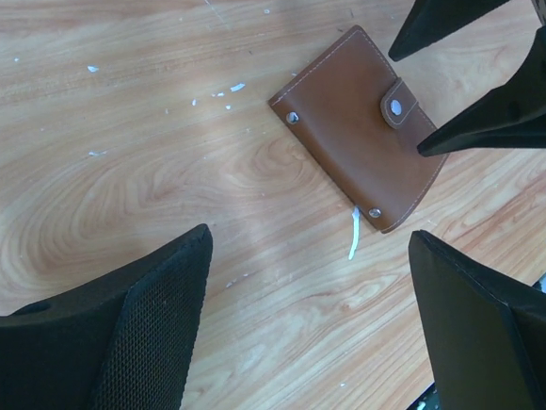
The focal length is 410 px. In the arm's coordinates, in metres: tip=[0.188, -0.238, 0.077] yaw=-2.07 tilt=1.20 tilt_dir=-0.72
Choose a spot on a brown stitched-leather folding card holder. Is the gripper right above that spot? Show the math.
Brown stitched-leather folding card holder: pixel (345, 106)
Where the gripper would land: (244, 253)
Offset right in the image ≈ 0.049 m
Offset up in the image ≈ 0.087 m
Image right, in the arm's axes = (cos(yaw), sin(yaw)) = (cos(-2.07), sin(-2.07)) = (-0.479, -0.878)
Image up, in the arm's axes = (-sin(yaw), cos(yaw)) = (0.878, -0.479)
Move = offset right × image right + offset up × image up = 0.049 × (-0.479, -0.878) + 0.087 × (0.878, -0.479) = (0.053, -0.085) m
Target = tip + move = (0.188, -0.238) + (0.053, -0.085) = (0.241, -0.323) m
Length of the move = √(0.053² + (-0.085)²) = 0.100 m
Lined up (within 0.02 m)? 0.100 ≥ 0.02, so no
